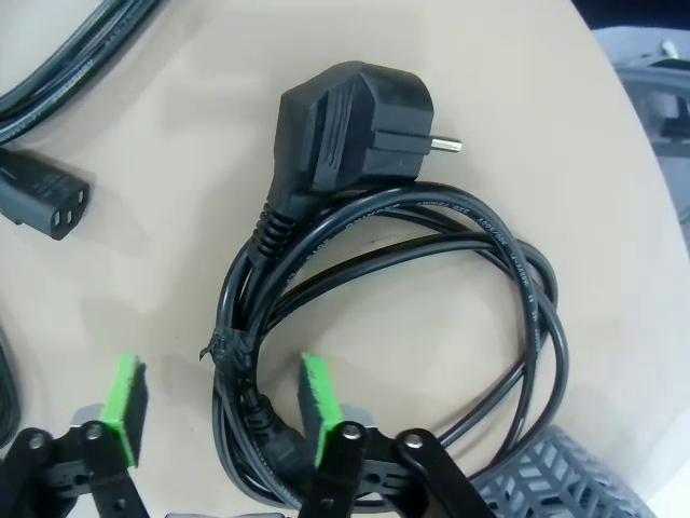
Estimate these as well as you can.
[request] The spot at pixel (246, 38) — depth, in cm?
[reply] 12.9 centimetres.
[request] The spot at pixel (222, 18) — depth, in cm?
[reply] 12.8 centimetres.
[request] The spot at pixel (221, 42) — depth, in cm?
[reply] 13.1 centimetres.
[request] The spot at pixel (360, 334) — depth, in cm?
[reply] 16.5 centimetres.
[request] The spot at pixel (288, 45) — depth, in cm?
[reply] 12.7 centimetres.
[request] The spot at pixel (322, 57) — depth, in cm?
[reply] 12.5 centimetres.
